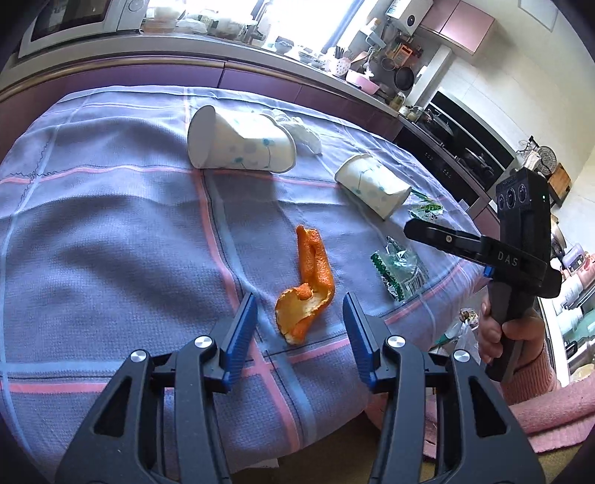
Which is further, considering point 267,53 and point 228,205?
point 267,53

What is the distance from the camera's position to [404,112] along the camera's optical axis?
61.20 inches

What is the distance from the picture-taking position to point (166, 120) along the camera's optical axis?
0.602ft

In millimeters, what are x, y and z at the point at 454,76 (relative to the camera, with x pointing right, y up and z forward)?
(1378, 1473, 1288)

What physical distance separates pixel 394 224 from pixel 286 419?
0.757ft

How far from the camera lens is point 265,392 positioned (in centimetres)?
8.8

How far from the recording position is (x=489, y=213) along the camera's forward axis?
1150mm

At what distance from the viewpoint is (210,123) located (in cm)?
13.4

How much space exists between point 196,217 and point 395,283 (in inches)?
6.36

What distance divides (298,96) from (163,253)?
0.830m

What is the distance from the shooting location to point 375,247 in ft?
0.669

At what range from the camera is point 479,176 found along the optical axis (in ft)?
4.147

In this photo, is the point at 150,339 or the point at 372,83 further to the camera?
the point at 372,83

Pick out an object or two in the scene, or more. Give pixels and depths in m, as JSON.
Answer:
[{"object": "checked tablecloth", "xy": [112, 231], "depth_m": 0.095}, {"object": "orange peel", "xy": [309, 283], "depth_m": 0.136}]

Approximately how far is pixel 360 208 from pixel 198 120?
0.595 feet

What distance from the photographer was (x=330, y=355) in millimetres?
114

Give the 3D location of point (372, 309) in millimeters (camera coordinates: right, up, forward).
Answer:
(52, -49, 154)

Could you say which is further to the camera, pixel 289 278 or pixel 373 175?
pixel 373 175
